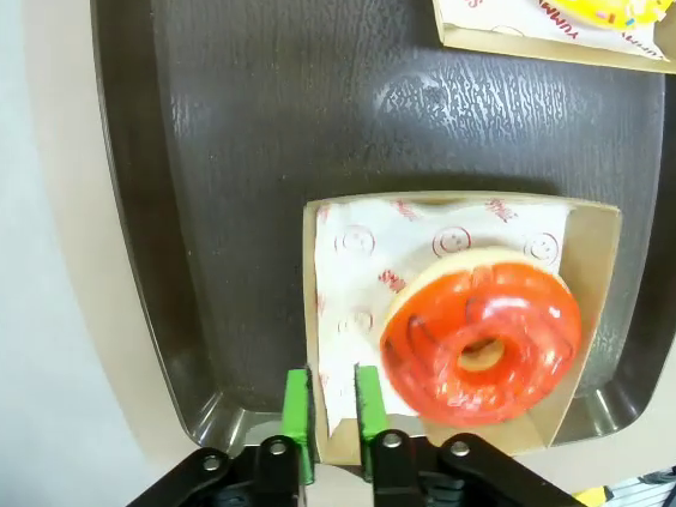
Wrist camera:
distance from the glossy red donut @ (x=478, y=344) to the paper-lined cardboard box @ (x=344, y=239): 79 millimeters.
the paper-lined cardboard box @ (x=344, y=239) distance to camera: 191 millimeters.
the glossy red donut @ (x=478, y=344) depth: 191 millimeters.
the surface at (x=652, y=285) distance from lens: 199 millimeters.
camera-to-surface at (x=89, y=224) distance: 214 millimeters.
